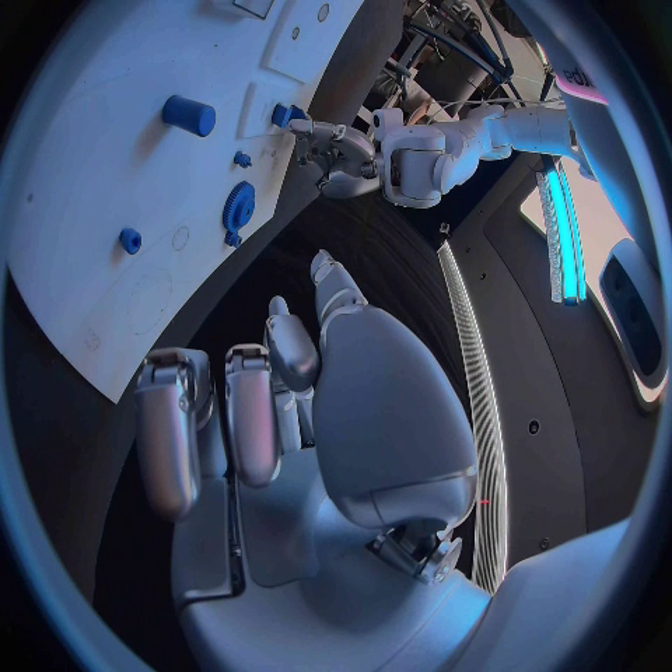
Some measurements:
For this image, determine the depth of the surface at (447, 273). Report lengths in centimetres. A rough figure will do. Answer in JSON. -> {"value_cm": 222}
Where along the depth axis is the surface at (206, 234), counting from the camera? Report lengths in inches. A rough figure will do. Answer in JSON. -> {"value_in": 8}
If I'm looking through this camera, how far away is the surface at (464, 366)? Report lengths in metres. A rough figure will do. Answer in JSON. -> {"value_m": 1.56}
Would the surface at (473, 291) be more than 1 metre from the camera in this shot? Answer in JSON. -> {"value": true}
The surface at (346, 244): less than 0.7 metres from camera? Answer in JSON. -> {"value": false}
